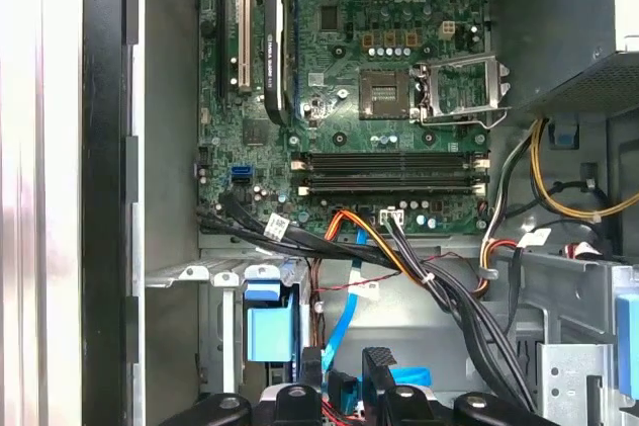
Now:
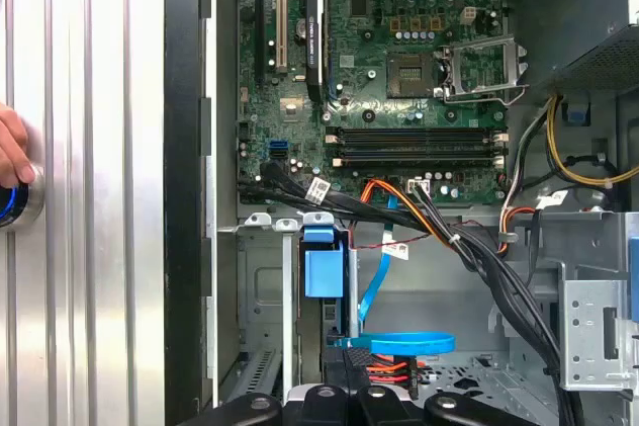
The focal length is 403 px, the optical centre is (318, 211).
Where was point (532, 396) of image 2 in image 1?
out of view
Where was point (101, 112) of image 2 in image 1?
[54, 133]
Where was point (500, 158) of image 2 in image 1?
[481, 187]
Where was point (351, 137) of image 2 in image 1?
[320, 162]
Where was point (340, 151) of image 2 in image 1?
[307, 178]
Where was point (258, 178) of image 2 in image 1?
[219, 207]
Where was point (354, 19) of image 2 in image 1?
[324, 34]
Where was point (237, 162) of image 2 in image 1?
[196, 189]
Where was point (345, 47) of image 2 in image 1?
[314, 63]
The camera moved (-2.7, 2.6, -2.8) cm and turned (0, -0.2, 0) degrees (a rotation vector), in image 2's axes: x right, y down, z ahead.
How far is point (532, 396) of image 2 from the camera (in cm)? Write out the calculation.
Same point in image 1: out of view, so can't triangulate
Estimated depth ≈ 30.6 cm
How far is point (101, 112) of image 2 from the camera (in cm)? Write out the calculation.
Same point in image 1: (54, 133)
Lens distortion: small
Without the rotation = (54, 133) rotated by (0, 0.2, 0) degrees = (56, 133)
Disparity in x = 56 - 101 = -45 px
Pixels from centre = 56 - 318 = -262 px
Depth = (focal length × move right - pixels from centre × move ahead) / disparity = (403 × (-2.7) - (-262) × (-2.8)) / (-45) = (-1088.1 - 733.6) / (-45) = -1821.7 / (-45) = 40.5 cm
